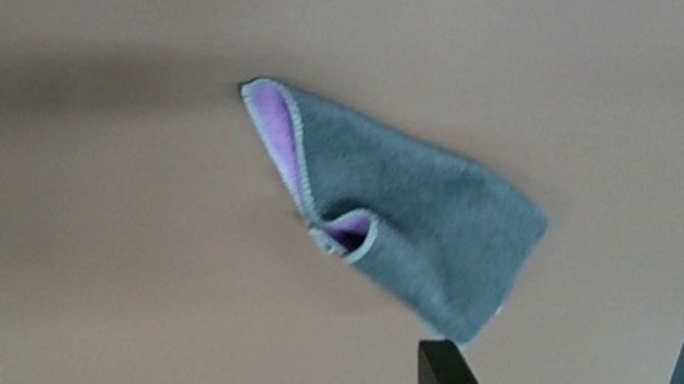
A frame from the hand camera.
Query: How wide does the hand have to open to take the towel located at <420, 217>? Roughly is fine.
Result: 9 cm.
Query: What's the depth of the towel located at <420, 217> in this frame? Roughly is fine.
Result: 45 cm.
